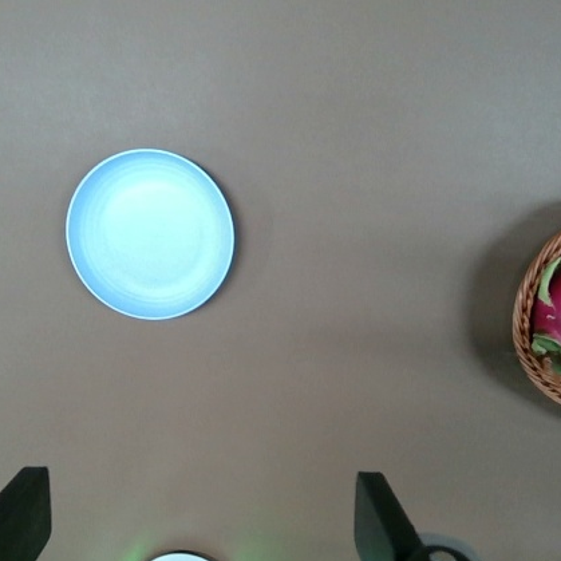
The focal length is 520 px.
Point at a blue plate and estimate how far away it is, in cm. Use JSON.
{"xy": [149, 232], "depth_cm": 61.4}
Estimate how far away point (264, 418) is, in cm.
67.0
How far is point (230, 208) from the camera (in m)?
0.608
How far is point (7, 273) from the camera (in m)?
0.649
